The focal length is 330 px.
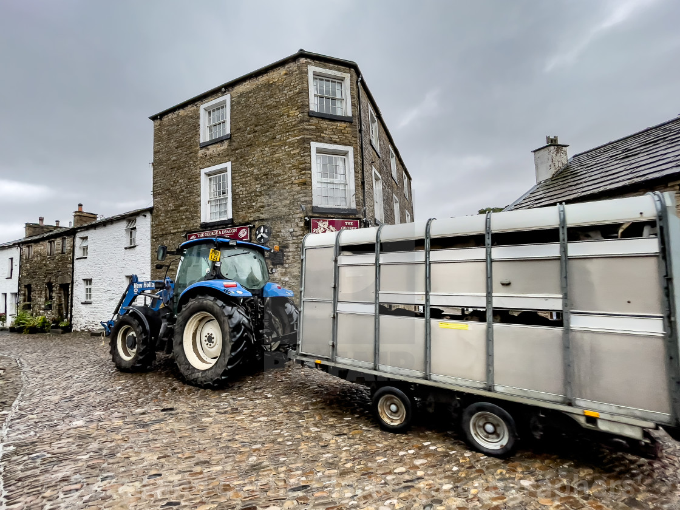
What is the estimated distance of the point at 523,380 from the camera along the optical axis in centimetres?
303

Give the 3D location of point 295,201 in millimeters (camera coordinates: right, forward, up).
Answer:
(-1470, 10844, 1750)

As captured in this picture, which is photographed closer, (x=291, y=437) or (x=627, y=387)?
(x=627, y=387)

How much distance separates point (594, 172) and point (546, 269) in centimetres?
599

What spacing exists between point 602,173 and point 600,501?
661 centimetres

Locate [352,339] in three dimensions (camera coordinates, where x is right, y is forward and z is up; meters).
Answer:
(0.16, 4.16, -1.07)

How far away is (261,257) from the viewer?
6973 mm

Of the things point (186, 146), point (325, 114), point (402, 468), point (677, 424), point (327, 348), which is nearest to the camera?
point (677, 424)

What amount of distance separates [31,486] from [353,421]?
3.13 meters

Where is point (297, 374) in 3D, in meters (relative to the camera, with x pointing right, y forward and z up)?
(-0.80, 6.28, -2.29)

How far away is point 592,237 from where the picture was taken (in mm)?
2857

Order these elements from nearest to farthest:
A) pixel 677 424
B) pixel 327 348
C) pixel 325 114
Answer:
1. pixel 677 424
2. pixel 327 348
3. pixel 325 114

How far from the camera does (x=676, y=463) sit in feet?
10.1

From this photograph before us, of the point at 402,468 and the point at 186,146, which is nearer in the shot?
the point at 402,468

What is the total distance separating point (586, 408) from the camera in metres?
2.73

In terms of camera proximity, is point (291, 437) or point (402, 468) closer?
point (402, 468)

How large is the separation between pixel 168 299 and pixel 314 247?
4.01 m

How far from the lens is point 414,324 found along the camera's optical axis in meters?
3.69

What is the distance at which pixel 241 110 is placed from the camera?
12.3 m

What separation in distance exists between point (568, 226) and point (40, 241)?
2653 centimetres

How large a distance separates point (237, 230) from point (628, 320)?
11.0 metres

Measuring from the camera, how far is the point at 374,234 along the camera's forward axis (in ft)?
13.5

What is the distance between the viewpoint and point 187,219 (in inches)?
516
